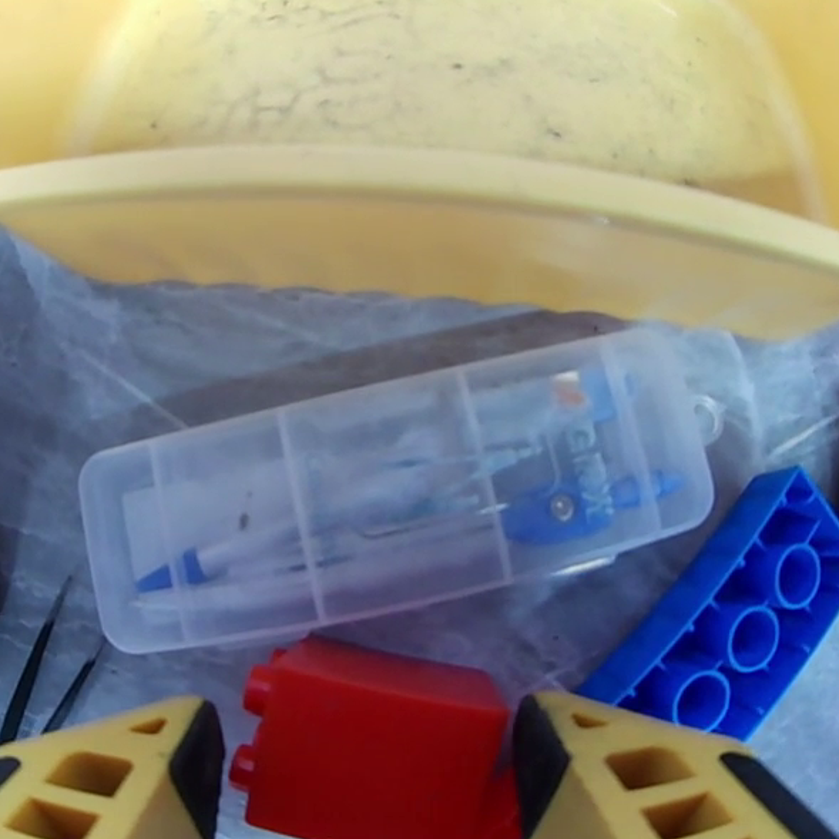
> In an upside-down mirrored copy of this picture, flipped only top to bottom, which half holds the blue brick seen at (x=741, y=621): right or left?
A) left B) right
B)
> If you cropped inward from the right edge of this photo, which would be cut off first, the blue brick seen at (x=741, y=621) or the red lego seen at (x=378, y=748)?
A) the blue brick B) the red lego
A)
